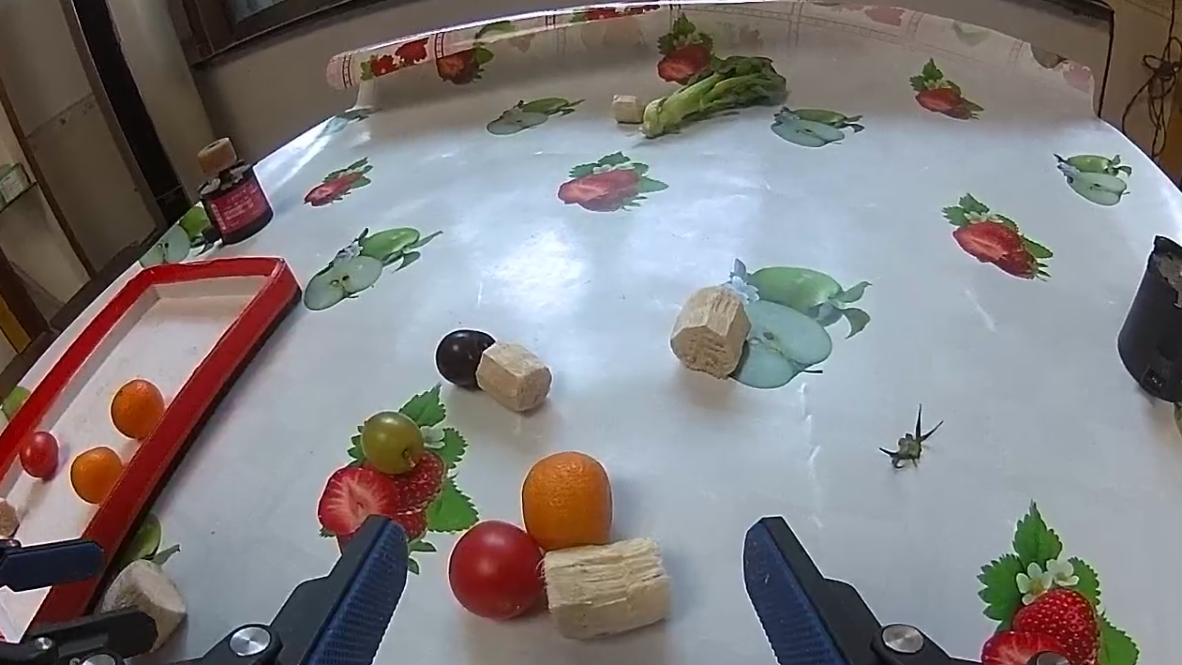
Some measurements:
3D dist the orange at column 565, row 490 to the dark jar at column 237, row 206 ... 0.429 meters.
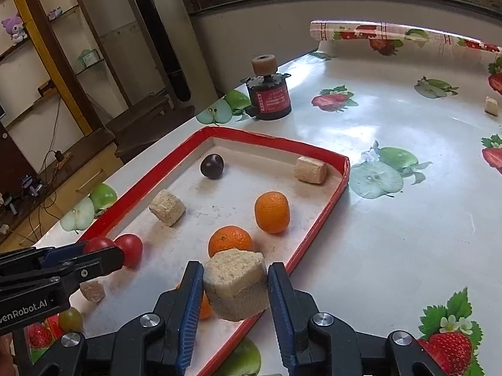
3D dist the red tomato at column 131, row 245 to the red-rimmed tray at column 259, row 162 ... 0.169 meters.
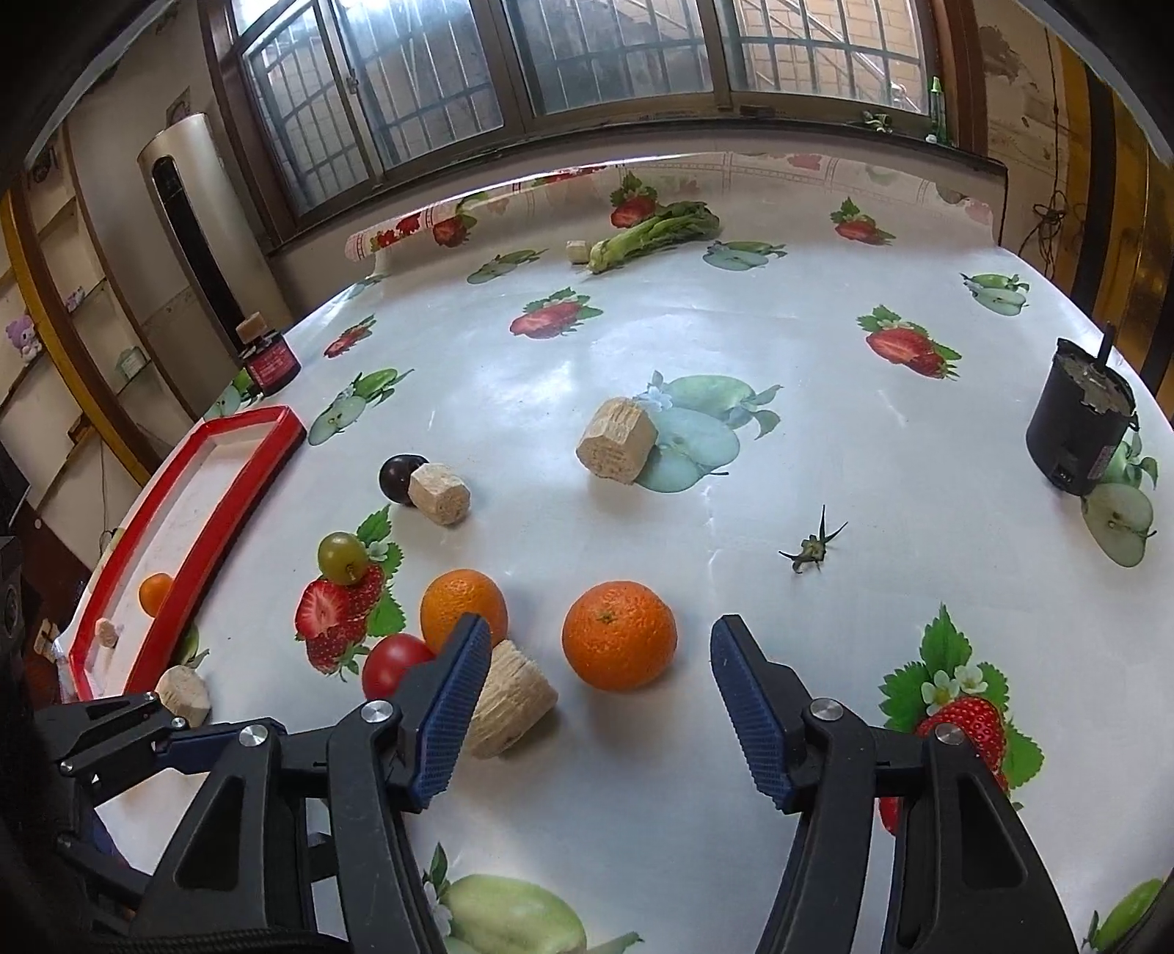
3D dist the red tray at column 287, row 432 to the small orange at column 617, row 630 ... 0.302 meters.
